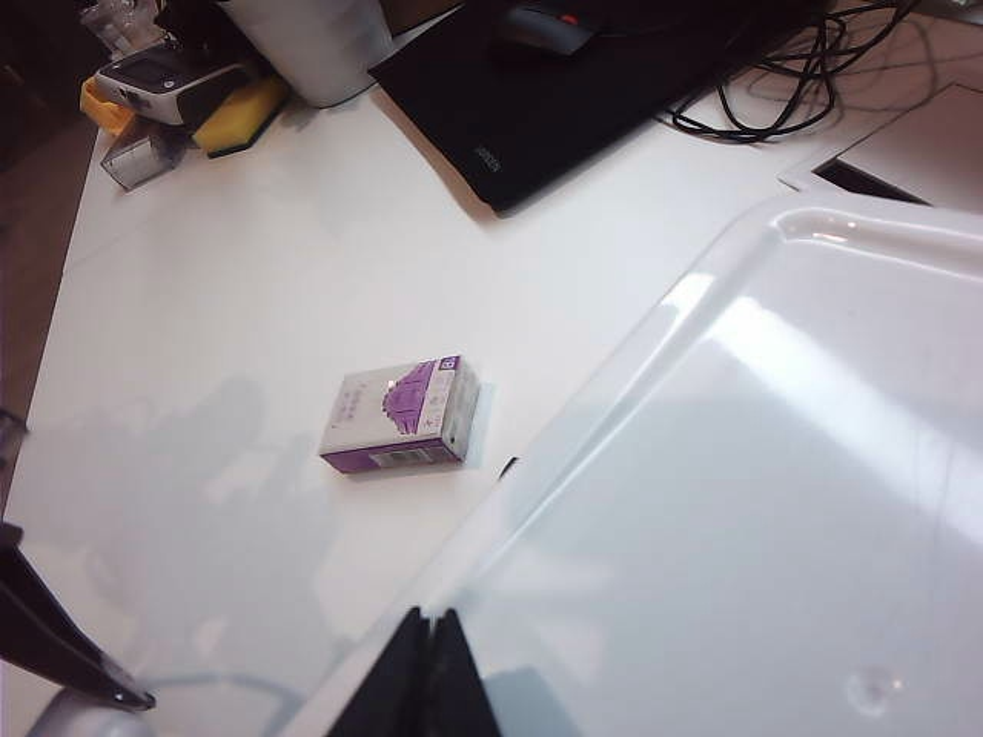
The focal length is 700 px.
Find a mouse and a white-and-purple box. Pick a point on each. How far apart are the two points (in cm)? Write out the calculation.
Mouse: at (544, 26), depth: about 54.9 cm
White-and-purple box: at (397, 415), depth: about 35.5 cm
Difference across the image: about 30.4 cm
Depth difference = 54.9 - 35.5 = 19.4 cm
Total distance = sqrt(difference across the image^2 + depth difference^2) = sqrt(30.4^2 + 19.4^2) = 36.1 cm
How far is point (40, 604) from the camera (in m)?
0.23
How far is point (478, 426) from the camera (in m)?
0.37
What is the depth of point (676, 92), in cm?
47.4
